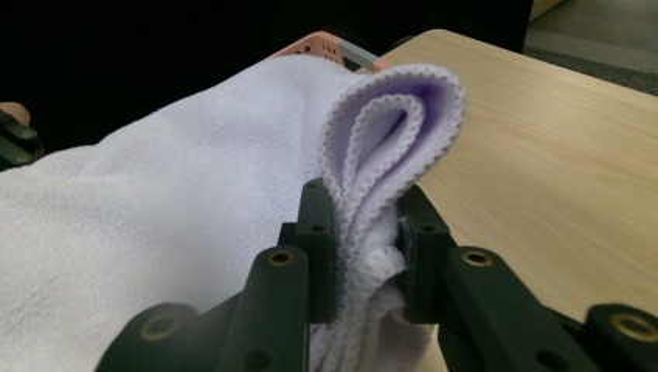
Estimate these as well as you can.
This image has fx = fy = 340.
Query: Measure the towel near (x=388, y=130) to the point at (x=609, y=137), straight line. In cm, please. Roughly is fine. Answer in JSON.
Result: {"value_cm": 32}
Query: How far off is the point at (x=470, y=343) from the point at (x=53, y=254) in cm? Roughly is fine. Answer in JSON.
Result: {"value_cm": 15}
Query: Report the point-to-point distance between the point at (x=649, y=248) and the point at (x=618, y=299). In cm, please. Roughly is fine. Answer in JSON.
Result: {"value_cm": 5}
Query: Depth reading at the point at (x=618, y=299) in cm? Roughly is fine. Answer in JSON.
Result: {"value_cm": 22}
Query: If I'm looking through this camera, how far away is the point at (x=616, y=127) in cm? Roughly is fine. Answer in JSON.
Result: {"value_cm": 30}
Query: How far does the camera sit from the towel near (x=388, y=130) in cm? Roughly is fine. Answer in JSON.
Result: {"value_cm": 9}
